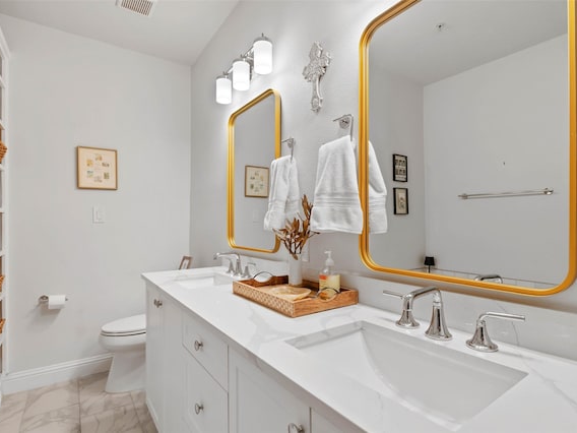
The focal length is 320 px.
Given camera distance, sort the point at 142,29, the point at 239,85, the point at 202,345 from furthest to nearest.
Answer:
the point at 142,29 → the point at 239,85 → the point at 202,345

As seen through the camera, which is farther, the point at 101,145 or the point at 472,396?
the point at 101,145

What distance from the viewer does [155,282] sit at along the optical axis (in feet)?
5.22

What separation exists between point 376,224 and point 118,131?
2.16 metres

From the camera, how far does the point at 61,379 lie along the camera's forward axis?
86.4 inches

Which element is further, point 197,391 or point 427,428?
point 197,391

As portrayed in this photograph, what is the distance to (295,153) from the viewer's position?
1.54 m

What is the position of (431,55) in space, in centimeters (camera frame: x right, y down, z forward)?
(45, -51, 105)

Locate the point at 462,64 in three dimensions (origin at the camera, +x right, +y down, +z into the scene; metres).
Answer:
(0.50, -0.44, 0.95)

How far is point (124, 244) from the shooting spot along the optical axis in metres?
2.45

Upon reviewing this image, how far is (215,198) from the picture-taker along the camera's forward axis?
2295mm

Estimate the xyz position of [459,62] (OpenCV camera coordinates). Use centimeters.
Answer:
(50, -45, 96)

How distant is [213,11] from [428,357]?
2257mm

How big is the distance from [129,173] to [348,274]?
2.00 m

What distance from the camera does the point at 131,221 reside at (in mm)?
2487

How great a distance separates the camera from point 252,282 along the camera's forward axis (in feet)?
4.60

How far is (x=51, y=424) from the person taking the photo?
173 cm

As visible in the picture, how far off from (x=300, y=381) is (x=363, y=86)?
1012 millimetres

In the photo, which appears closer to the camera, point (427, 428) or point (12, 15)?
point (427, 428)

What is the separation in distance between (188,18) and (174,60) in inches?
23.3

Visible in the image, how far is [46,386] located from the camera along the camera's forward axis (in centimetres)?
213

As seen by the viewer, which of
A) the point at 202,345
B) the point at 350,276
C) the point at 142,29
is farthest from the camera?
the point at 142,29

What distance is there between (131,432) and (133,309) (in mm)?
988
